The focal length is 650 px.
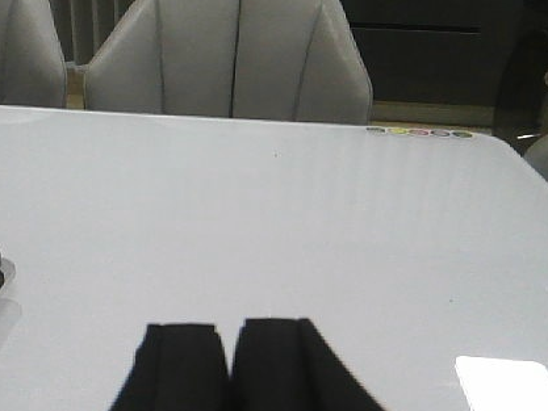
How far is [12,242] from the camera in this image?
524 mm

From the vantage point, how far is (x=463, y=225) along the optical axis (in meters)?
0.62

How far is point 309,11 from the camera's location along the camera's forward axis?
3.601 feet

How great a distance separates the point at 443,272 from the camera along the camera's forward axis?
1.763ft

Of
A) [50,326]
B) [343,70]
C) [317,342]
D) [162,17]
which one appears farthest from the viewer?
[162,17]

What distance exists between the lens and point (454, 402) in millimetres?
397

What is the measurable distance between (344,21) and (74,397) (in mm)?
866

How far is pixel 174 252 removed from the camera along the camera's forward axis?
1.739 ft

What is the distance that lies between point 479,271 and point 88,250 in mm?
318

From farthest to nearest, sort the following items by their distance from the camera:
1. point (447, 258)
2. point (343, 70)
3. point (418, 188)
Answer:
point (343, 70) > point (418, 188) > point (447, 258)

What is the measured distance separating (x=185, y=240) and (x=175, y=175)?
14.5cm

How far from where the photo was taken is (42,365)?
38.8 centimetres

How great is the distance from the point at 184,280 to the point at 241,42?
0.73 m

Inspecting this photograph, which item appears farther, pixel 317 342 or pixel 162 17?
pixel 162 17

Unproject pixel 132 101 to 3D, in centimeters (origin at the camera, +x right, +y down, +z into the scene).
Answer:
(-24.2, -17.7, 108.5)

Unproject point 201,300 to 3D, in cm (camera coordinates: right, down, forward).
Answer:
(-5.3, 6.9, 47.0)

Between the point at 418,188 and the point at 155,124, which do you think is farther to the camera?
the point at 155,124

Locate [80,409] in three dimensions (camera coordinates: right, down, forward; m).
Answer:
(-0.108, 0.114, 0.359)

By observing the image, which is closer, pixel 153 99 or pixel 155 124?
pixel 155 124

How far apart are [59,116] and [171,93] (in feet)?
1.06

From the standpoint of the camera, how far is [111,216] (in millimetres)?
581

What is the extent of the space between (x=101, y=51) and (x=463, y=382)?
2.774ft

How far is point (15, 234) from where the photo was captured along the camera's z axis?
1.758 feet
